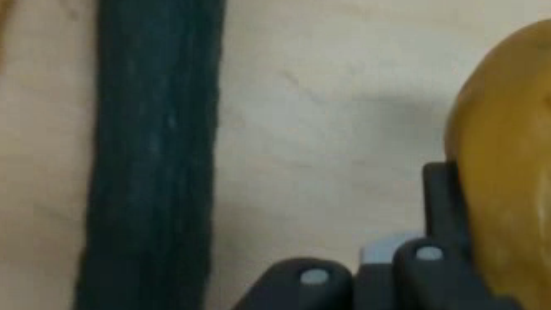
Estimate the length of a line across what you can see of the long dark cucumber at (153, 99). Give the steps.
Actual size ≈ 3.4 cm
Edges: (97, 96), (218, 103)
Size in the image = sqrt((218 - 97)^2 + (103 - 96)^2) = 121 px
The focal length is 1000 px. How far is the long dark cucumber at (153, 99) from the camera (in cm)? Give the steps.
Distance = focal length * actual size / size in the image = 1000 * 3.4 / 121 = 28.1 cm
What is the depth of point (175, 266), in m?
0.277
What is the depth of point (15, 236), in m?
0.309
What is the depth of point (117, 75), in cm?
28.6
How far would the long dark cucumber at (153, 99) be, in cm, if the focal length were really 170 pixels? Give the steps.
Distance = focal length * actual size / size in the image = 170 * 3.4 / 121 = 4.8 cm
